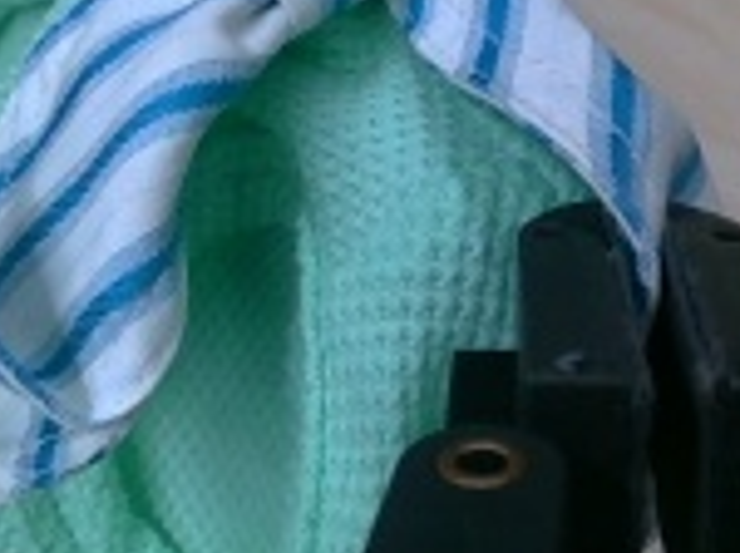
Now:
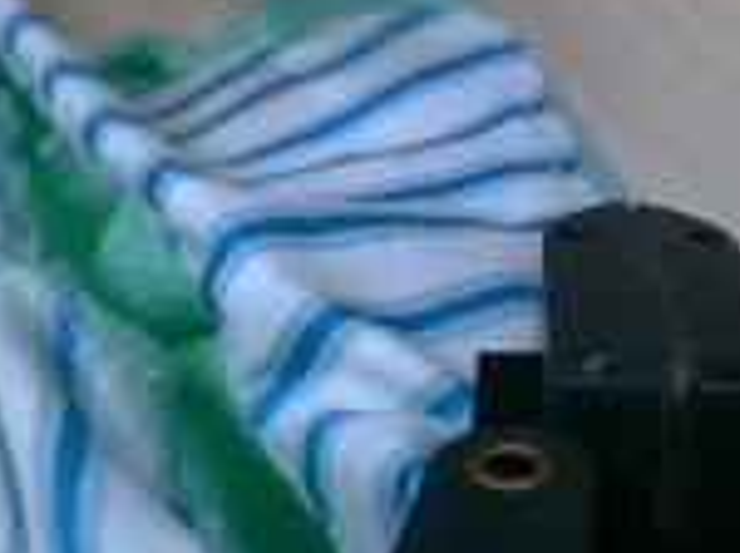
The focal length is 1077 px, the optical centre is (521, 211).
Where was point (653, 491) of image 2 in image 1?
on the gripper
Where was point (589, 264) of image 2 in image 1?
on the gripper
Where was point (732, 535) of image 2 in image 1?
on the gripper
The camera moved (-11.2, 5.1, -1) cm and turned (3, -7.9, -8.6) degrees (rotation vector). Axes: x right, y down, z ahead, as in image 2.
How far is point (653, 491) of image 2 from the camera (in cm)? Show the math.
In image 1: it moves with the camera, so can't triangulate
Depth ≈ 7.5 cm
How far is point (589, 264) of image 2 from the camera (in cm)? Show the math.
In image 1: it moves with the camera, so can't triangulate
Depth ≈ 9.2 cm
